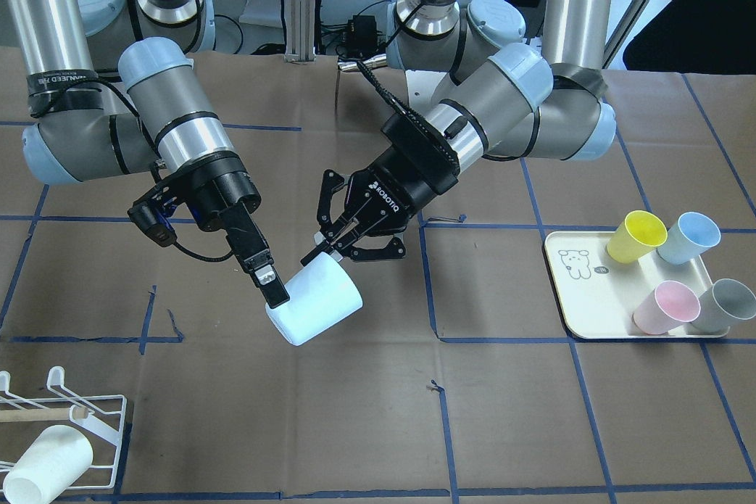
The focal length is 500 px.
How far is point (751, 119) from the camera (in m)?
1.18
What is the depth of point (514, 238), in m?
0.98
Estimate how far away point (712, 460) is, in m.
0.79
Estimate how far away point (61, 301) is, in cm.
86.9
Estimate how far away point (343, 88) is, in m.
1.14
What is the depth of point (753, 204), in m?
1.05
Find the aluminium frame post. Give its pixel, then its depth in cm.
(299, 14), 109.1 cm
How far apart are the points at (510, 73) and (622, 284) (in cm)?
59.2
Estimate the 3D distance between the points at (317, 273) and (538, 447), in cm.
50.6
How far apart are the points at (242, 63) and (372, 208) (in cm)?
80.1
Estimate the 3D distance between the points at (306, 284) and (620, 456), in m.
0.60
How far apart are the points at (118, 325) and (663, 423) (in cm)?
90.7
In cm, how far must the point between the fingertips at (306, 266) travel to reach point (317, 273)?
3.2
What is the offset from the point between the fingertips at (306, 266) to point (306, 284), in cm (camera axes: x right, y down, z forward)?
0.3, 1.9, -3.3
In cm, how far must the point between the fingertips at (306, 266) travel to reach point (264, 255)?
8.9
